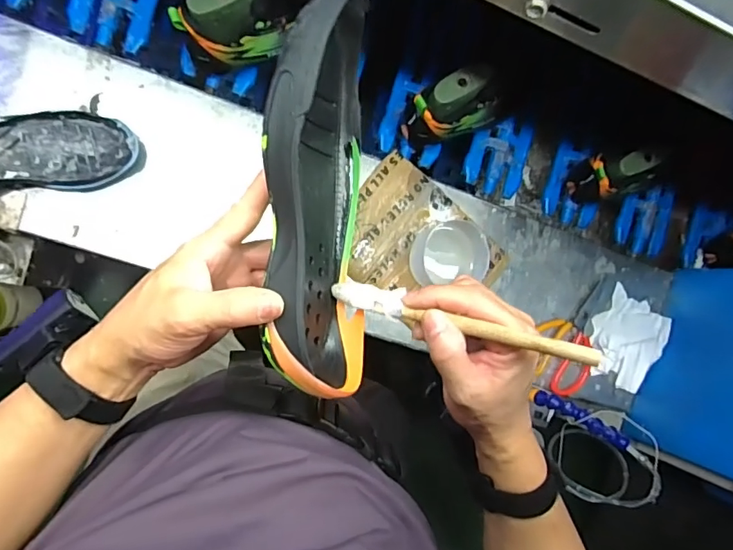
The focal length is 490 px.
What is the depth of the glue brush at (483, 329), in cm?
32.0
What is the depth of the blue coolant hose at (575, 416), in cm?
70.7
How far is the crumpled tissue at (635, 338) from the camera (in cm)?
77.3
